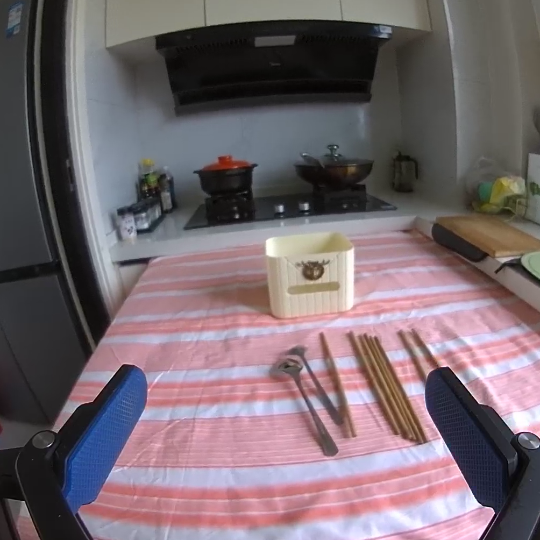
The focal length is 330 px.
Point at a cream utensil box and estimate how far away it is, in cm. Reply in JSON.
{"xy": [309, 269], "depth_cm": 59.1}
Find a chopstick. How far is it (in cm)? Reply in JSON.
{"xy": [327, 354], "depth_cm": 51.6}
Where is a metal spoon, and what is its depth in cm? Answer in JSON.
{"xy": [291, 368], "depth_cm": 48.6}
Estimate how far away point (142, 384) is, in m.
0.106
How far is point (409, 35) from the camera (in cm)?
106.8
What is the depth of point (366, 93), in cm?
132.8
